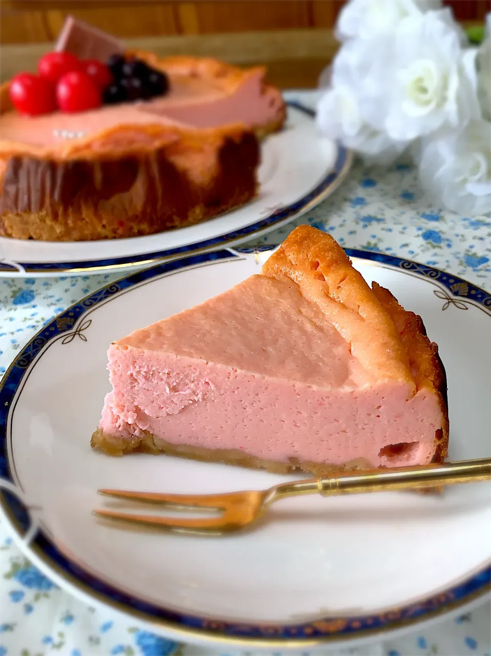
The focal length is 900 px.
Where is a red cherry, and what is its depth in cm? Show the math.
Location: (32, 94)
Endpoints: (10, 81), (55, 109)
Size in pixels = √((55 − 10)² + (109 − 81)²) = 53 px
Real size ≈ 2.3 cm
Depth = focal length × real size ÷ size in pixels = 900 × 2.3 ÷ 53 = 39.1 cm
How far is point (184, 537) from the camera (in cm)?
23.4
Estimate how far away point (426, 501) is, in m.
0.241
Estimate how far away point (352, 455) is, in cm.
25.9
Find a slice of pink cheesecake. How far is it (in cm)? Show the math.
Location: (283, 373)
Endpoints: (112, 384), (440, 363)
Size in pixels = √((440 − 112)² + (384 − 363)²) = 329 px
Real size ≈ 9.5 cm
Depth = focal length × real size ÷ size in pixels = 900 × 9.5 ÷ 329 = 26.0 cm
